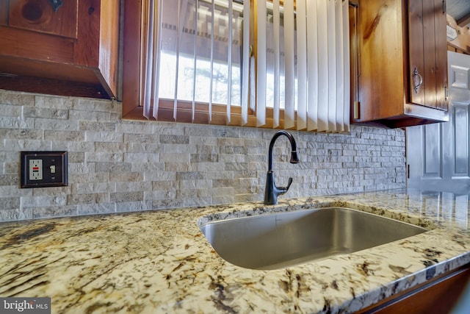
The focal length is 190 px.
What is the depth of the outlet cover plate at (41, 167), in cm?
67.3
